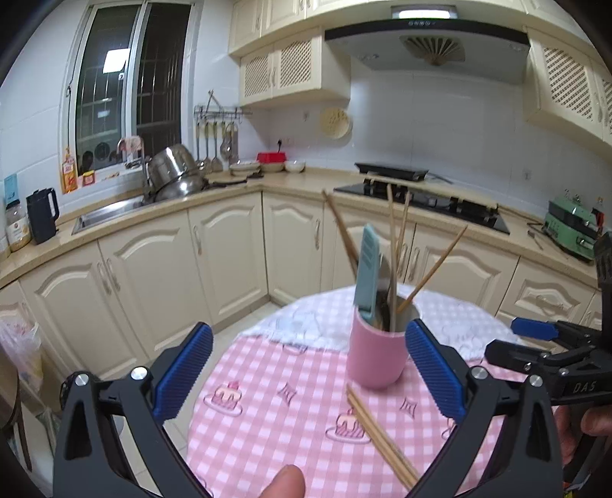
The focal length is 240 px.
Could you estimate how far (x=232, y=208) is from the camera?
3.671ft

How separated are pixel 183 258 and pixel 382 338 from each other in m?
0.991

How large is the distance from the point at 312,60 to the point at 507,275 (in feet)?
4.585

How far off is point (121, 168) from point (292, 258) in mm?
1196

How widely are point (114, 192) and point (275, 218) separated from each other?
1.023 m

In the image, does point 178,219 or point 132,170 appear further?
point 132,170

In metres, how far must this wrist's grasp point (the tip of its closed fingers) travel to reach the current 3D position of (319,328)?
0.266

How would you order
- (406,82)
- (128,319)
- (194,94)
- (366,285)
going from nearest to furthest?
(366,285), (128,319), (406,82), (194,94)

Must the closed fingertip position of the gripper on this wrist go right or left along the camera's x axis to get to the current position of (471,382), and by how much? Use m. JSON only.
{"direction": "right", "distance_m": 0.057}

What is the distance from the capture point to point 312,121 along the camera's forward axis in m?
1.501

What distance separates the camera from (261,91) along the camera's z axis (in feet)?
4.249

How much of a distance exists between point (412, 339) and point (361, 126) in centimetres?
150.2

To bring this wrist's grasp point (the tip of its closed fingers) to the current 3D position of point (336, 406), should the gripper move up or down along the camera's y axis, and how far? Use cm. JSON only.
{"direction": "down", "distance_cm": 15.3}

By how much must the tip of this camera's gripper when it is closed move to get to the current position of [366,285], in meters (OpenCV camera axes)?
(0.062, -0.004, 0.116)

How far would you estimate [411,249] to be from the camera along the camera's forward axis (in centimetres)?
81.3

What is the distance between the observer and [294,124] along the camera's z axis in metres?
1.603

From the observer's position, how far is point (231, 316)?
4.299 feet

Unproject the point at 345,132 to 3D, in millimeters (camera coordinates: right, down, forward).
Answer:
(241, -800, 1363)

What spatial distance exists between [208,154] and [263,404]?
163.1 cm

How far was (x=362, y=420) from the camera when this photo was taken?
0.743 feet

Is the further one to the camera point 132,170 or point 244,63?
point 244,63

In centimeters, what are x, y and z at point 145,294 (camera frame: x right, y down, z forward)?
(-71.8, 16.5, 85.3)

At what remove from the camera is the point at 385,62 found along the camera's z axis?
0.936 m

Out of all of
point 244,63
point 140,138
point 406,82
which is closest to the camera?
point 140,138

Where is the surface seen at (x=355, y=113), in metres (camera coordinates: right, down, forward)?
(0.301, -0.908, 1.286)

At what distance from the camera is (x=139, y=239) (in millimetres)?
778

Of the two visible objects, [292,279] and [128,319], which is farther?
[292,279]
